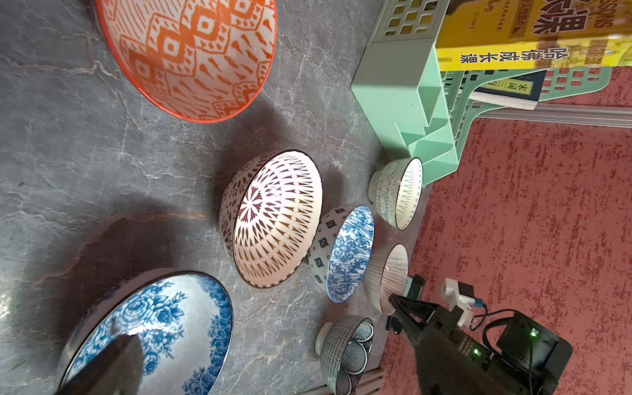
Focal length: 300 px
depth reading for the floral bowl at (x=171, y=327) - 238 mm
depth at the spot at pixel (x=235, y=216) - 213 mm
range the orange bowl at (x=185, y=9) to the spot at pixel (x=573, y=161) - 936 mm
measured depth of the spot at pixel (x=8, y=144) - 139 mm
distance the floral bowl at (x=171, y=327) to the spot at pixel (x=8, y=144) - 165 mm
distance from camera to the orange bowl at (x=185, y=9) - 193 mm
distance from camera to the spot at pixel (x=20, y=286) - 159 mm
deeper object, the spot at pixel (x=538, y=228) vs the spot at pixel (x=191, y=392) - The spot at pixel (x=538, y=228)
